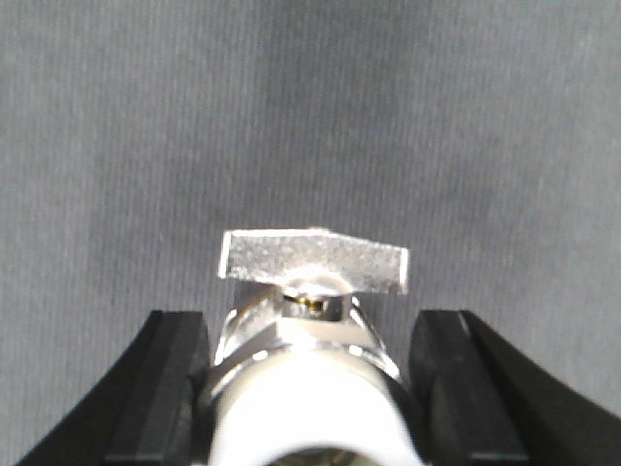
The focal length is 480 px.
The valve at (311,389) or point (603,372), which one's closer? Return JSON.
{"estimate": "valve at (311,389)"}
Estimate depth: point (205,436). Give it in m. Return JSON.
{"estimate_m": 0.090}
If I'm looking through this camera, how far away is point (358,143)? Give it in m. Return JSON.
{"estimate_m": 0.186}
Estimate the camera's range to point (396,330). Give it in m. Return JSON.
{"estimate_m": 0.180}
What depth does the camera see point (610,399) at? Give it in m. Return JSON.
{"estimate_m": 0.183}
Given 0.1 m, is point (411,309) nearer the camera than that? Return JSON.
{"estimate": false}
In this picture, how far from the camera is point (601,65)? Give it in m. Return JSON.
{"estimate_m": 0.183}
